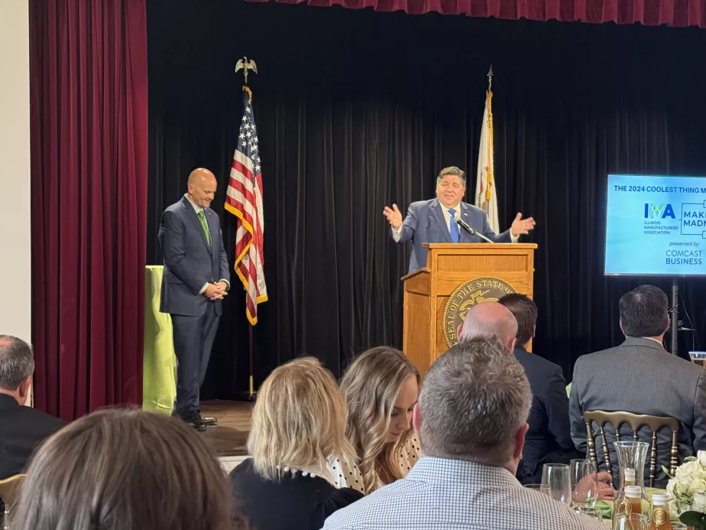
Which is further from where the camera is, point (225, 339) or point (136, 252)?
point (225, 339)

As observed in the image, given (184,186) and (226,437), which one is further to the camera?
(184,186)

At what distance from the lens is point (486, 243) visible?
5.06 meters

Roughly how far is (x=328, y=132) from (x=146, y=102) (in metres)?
2.29

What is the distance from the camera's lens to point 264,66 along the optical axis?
24.1 feet

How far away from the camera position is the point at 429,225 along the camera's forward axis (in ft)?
19.6

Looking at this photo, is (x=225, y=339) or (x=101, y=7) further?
(x=225, y=339)

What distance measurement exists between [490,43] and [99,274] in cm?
422

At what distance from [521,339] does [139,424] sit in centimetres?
270

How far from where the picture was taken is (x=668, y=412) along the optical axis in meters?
2.97

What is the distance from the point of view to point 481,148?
748 centimetres

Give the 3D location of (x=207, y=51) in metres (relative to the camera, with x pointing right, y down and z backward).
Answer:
(-1.20, -1.76, -7.18)

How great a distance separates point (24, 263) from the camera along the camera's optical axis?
5.11m

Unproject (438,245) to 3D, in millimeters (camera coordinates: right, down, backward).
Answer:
(487, -112, -4924)

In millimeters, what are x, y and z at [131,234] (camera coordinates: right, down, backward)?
(-1411, -195, -5529)

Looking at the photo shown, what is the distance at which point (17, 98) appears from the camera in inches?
200

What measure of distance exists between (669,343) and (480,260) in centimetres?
363

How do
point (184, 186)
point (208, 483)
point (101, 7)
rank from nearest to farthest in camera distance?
point (208, 483) → point (101, 7) → point (184, 186)

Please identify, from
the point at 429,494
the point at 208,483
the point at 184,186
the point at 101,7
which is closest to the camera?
the point at 208,483

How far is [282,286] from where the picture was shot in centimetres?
749

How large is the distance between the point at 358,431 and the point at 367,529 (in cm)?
107

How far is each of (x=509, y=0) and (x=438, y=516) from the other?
5063 millimetres

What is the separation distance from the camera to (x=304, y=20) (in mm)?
7425
